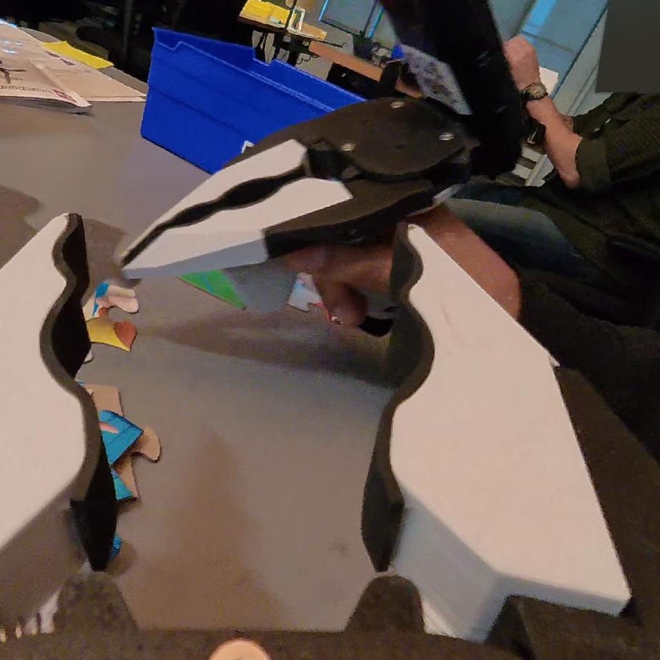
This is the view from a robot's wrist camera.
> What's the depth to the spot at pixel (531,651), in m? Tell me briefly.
Maybe 0.063 meters.
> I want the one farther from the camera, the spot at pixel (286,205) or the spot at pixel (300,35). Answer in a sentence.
The spot at pixel (300,35) lies farther out.
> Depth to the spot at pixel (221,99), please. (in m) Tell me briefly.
Roughly 0.506 meters from the viewpoint.
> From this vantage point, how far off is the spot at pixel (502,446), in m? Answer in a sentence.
The spot at pixel (502,446) sits about 0.082 meters away.
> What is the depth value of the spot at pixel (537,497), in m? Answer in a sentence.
Its depth is about 0.076 meters.
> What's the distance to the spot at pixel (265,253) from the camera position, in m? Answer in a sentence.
The depth is 0.240 meters.
